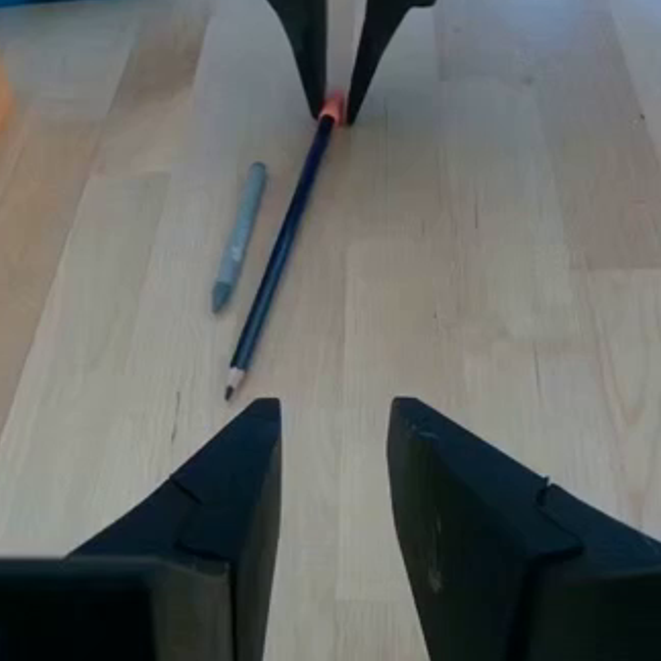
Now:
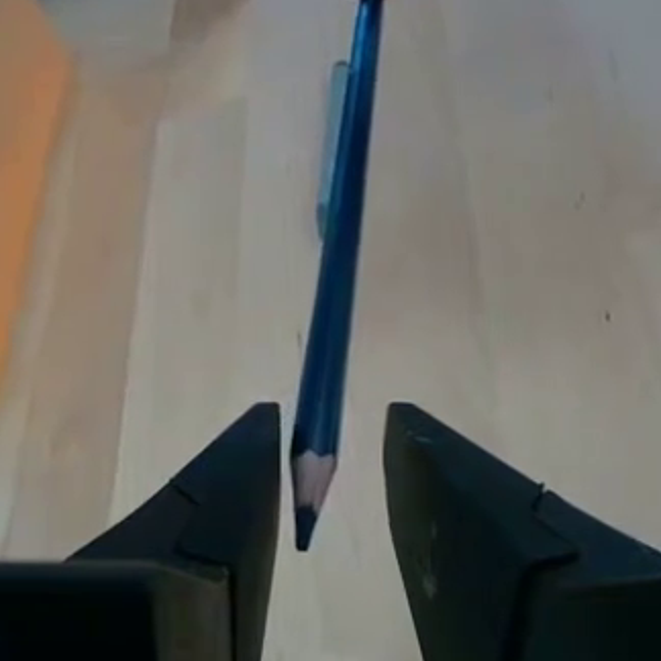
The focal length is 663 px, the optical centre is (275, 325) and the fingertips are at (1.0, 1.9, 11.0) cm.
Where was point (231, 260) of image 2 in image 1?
[130, 319]
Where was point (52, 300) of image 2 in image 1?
out of view
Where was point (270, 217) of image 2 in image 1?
[171, 287]
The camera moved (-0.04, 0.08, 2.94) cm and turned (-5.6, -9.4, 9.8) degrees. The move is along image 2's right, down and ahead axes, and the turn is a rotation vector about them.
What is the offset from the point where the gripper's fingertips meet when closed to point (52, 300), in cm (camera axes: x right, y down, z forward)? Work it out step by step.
Same point in image 1: out of view, so can't triangulate
Depth by eye ≈ 30.5 cm
Right of the camera = (x − centre x) × depth / focal length = (52 − 275) × 30.5 / 663 = -10.3 cm
Down from the camera = (y − centre y) × depth / focal length = (300 − 325) × 30.5 / 663 = -1.2 cm
Offset = (right, down, depth) − fingertips = (-10.3, -1.2, 30.5) − (1.0, 1.9, 11.0) = (-11.3, -3.1, 19.5) cm
If I closed now, would that point be between the fingertips? no
